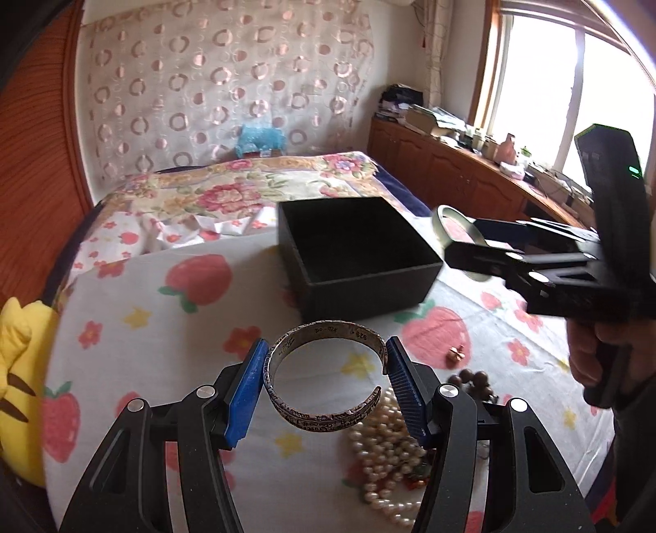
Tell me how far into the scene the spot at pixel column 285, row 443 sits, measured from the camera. approx. 14.3 cm
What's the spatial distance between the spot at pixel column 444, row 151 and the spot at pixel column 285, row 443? approx. 170.9 cm
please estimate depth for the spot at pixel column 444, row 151 approx. 135.0 cm
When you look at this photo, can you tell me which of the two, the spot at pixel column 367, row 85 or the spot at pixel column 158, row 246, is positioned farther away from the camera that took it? the spot at pixel column 367, row 85
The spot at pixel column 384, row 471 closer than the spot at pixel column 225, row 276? yep
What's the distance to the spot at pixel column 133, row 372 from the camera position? approx. 15.6 cm
